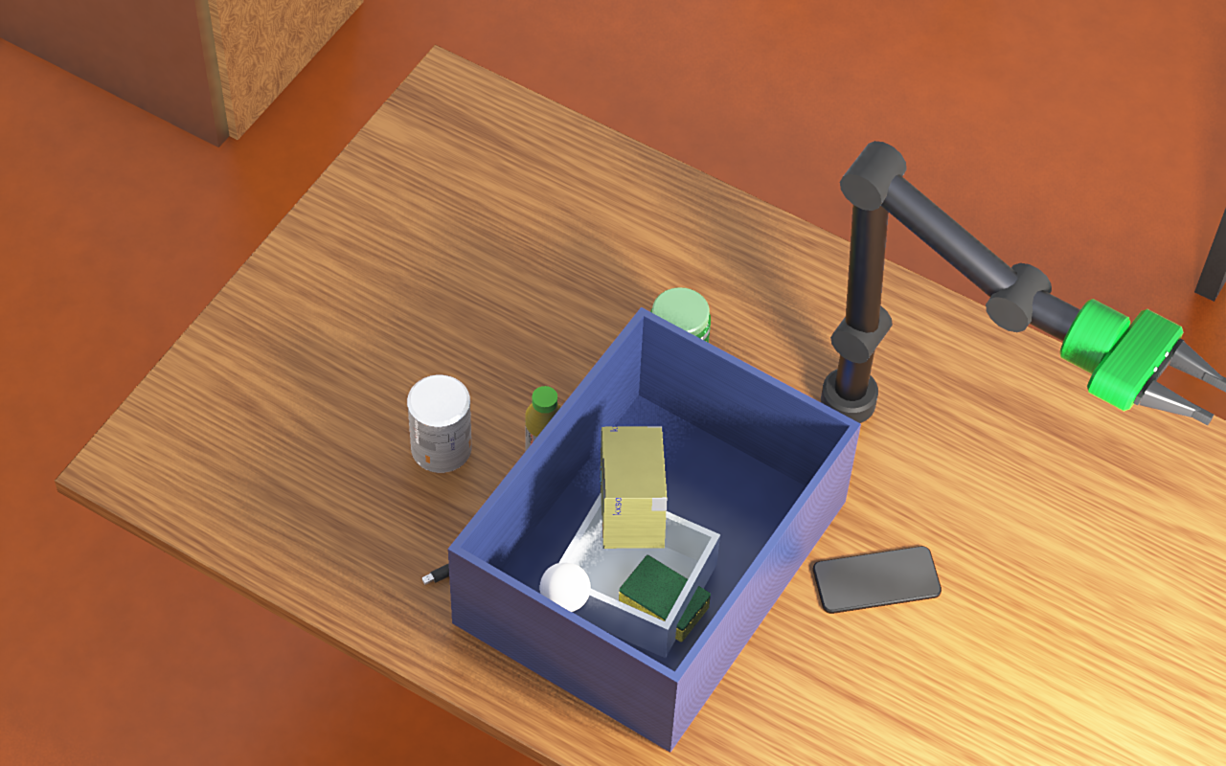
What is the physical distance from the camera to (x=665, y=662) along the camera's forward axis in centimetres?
282.4

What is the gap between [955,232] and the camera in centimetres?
267.7

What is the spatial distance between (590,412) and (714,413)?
165mm

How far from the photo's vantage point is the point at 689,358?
2907 mm

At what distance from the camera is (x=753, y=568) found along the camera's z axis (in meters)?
2.705

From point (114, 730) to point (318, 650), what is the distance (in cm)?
31.3

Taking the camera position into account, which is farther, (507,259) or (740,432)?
(507,259)

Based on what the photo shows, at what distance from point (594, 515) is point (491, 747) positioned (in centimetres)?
76.7

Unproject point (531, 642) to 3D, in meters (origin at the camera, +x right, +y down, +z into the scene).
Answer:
(-0.092, 0.292, 2.761)

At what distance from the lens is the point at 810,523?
9.306ft

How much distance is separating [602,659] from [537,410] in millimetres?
338

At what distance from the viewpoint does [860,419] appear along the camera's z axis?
9.878 ft

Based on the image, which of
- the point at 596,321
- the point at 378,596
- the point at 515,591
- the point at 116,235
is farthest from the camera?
the point at 116,235

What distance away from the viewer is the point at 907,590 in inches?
113.38

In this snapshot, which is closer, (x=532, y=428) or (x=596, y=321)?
(x=532, y=428)

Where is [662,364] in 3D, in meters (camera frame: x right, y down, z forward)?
(0.060, -0.023, 2.951)

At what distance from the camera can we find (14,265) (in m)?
3.974
